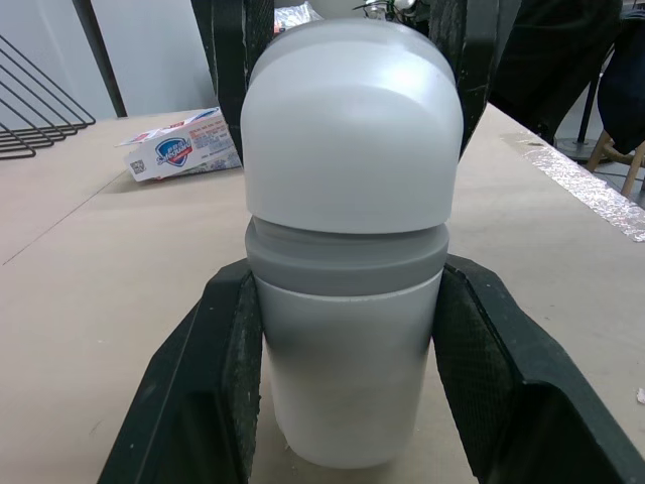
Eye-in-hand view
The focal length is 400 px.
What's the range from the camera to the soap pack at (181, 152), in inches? 13.1
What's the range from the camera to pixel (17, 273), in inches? 9.4
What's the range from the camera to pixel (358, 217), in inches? 2.5
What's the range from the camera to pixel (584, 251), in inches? 7.9
